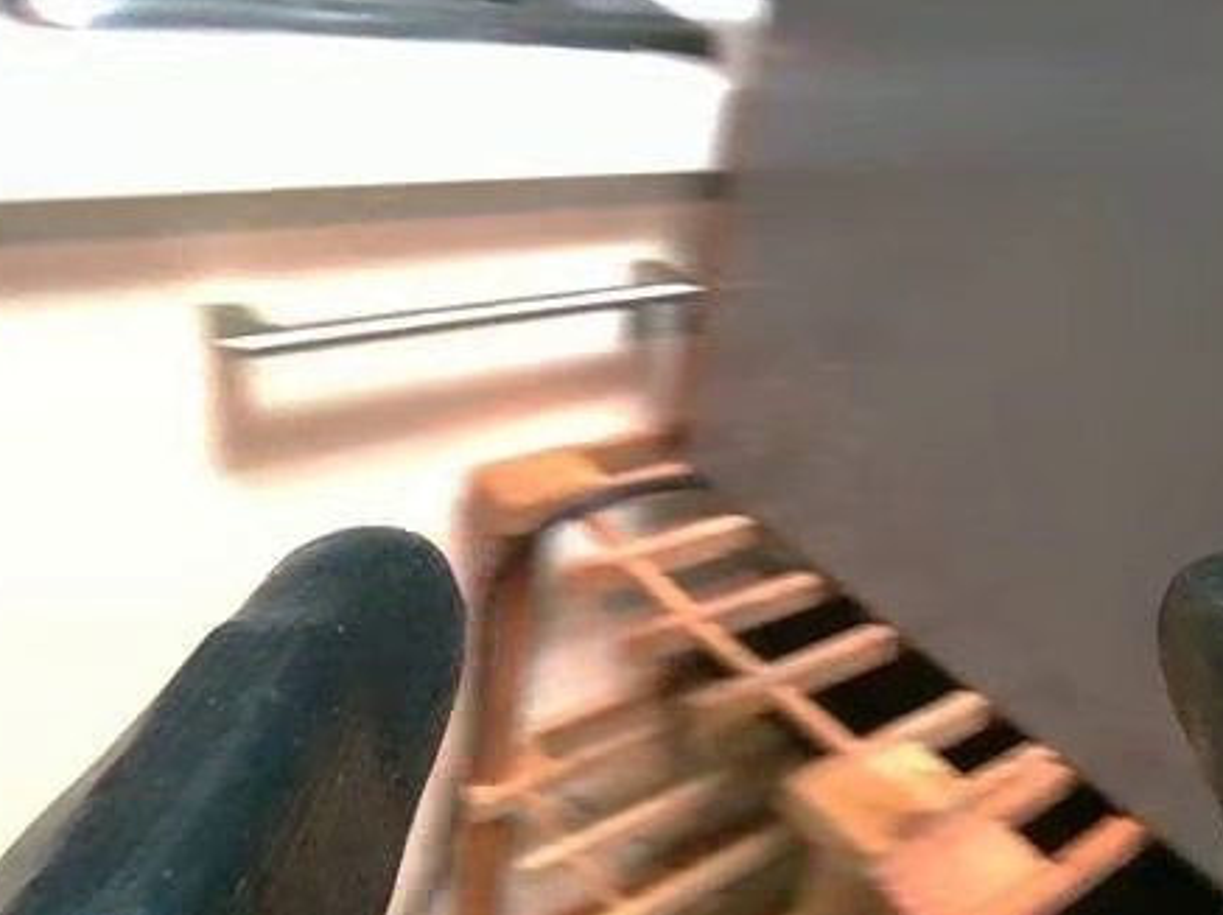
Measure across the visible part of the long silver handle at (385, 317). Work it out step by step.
Real size ~ 19.7 cm
Edge pixels: (210, 335), (700, 287)
Apparent size = sqrt((700 - 210)**2 + (335 - 287)**2) = 492 px
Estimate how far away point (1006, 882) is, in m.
0.334
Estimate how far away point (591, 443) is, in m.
0.515
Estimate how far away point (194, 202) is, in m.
0.357
